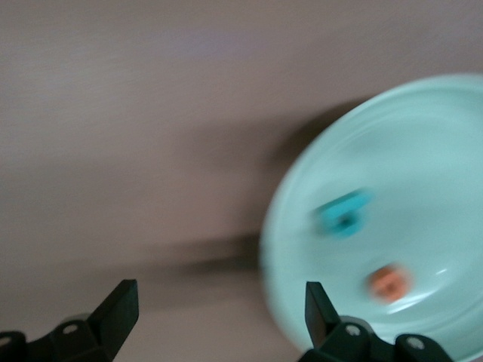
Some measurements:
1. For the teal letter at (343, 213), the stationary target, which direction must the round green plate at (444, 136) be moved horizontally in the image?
left
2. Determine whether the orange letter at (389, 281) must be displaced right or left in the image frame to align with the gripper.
left
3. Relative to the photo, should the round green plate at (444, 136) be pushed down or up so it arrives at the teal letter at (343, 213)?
down
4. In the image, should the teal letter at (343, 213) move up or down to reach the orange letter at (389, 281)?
down
